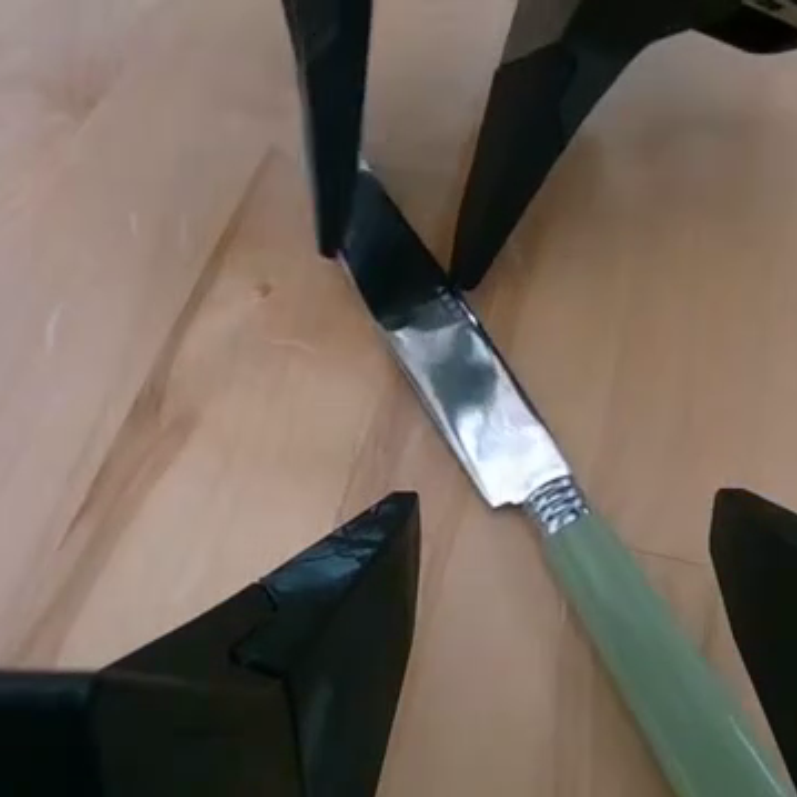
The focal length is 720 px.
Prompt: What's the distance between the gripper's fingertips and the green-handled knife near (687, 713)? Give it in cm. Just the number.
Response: 4.1

